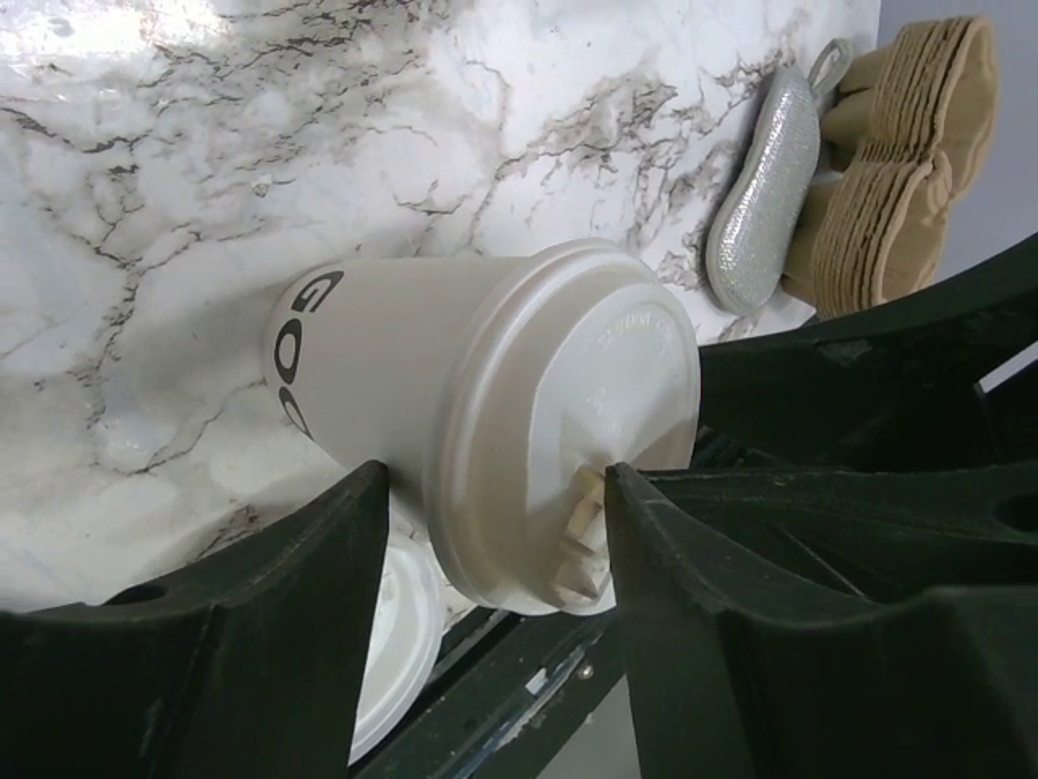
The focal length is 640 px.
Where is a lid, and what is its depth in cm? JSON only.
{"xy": [574, 382], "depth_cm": 13.5}
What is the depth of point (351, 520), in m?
0.116
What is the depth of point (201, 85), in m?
0.176
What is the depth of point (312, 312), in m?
0.185
